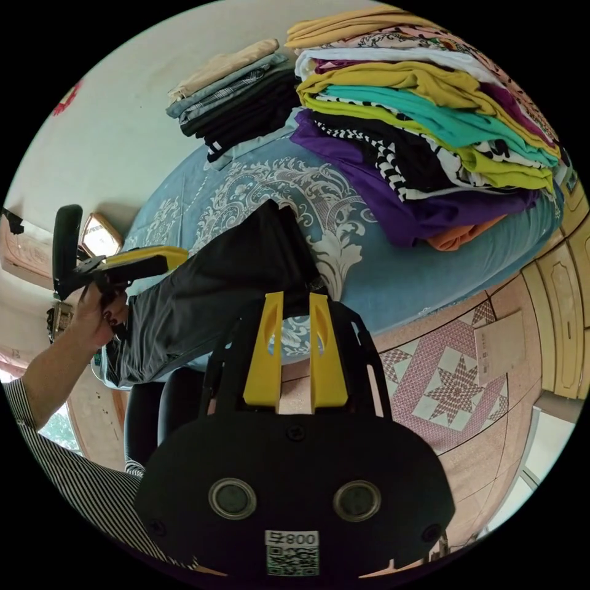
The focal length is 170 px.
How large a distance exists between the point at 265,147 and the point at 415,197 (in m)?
0.549

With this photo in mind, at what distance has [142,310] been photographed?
499mm

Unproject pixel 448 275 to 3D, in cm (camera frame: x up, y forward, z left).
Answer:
(4.3, 22.8, -25.9)

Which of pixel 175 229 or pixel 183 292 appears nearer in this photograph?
pixel 183 292

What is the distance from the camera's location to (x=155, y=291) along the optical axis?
1.503 feet

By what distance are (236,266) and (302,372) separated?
866 millimetres

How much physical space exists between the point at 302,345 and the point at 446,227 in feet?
0.946

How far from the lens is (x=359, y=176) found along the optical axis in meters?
0.235

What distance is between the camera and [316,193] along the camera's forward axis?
0.328 m

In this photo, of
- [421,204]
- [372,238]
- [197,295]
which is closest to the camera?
[421,204]

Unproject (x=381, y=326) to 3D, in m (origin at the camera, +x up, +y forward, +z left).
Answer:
(-0.048, 0.298, -0.154)

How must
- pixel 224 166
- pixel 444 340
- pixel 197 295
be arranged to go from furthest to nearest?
pixel 444 340, pixel 224 166, pixel 197 295

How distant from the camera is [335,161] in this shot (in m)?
0.283

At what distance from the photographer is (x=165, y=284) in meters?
0.434

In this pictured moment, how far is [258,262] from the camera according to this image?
32.0 cm

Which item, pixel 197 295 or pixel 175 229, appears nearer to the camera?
pixel 197 295

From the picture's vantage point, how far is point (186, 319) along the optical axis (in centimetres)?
37.6

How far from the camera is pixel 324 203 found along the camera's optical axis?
0.313 m

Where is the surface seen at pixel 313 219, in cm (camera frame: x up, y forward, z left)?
(15.7, 31.1, -3.0)

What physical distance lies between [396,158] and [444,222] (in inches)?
3.77

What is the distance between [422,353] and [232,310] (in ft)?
3.125

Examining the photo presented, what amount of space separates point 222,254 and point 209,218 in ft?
0.684
